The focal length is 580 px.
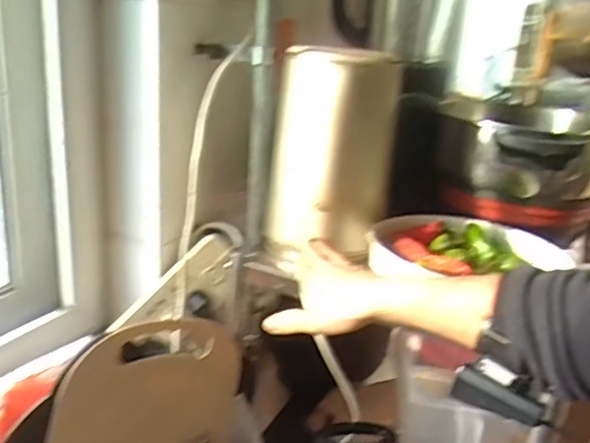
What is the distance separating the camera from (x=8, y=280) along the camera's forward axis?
29.79 inches

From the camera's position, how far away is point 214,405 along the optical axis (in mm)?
692

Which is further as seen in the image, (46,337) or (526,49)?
(526,49)

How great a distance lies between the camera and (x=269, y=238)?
751 mm

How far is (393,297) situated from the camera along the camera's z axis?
491mm

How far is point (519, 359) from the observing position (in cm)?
41.1

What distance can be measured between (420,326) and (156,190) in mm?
401

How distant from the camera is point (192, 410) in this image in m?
0.67

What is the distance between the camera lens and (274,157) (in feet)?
2.38

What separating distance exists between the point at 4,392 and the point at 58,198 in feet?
0.77

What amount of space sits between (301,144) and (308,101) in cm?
5.5

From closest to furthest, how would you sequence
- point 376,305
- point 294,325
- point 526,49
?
point 376,305 < point 294,325 < point 526,49

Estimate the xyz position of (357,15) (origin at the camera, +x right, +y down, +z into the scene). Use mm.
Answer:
(90, -297, 834)

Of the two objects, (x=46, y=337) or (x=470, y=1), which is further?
(x=470, y=1)

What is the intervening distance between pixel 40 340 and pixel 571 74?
1.55m

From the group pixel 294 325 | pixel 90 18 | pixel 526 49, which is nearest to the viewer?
pixel 294 325

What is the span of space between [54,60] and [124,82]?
0.277ft

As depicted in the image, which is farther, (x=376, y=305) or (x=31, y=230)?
(x=31, y=230)

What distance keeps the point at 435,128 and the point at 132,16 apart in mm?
377

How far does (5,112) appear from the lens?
0.69 metres

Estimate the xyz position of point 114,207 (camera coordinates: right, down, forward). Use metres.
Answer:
(-0.244, -0.019, 0.781)

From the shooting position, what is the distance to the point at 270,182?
744 mm

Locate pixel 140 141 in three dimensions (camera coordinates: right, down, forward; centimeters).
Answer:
(-19.5, -10.1, 73.0)
